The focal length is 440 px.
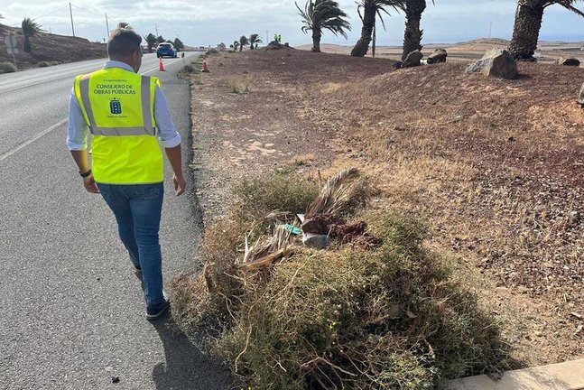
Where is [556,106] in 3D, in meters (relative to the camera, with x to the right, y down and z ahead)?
(4.82, -1.60, 8.05)

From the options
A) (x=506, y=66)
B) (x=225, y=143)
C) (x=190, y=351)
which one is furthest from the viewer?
(x=506, y=66)

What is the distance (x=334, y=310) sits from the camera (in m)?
2.44

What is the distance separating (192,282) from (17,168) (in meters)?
4.85

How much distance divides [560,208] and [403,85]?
8.49m

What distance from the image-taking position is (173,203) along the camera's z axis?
17.6 ft

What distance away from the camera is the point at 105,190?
3035mm

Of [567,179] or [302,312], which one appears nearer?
[302,312]

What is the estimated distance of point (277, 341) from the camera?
7.90 feet

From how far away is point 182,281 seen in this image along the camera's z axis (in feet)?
11.0

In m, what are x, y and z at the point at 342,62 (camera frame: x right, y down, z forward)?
(2.70, -7.07, 23.62)

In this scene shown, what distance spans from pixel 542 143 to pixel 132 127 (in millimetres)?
6332

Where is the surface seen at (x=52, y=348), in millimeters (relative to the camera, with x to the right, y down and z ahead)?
(-1547, 990, 2857)

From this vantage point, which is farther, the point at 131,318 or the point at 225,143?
the point at 225,143

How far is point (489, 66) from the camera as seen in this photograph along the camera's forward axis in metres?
10.8

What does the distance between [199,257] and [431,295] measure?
1959mm

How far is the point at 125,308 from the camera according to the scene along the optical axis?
10.8 ft

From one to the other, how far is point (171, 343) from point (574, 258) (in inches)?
139

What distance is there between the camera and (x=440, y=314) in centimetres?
269

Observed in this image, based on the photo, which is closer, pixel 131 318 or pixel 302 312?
pixel 302 312

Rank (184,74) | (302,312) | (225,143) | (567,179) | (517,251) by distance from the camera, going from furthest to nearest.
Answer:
(184,74) → (225,143) → (567,179) → (517,251) → (302,312)

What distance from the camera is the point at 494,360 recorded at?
2.71 metres

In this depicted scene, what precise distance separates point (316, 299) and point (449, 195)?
3482mm
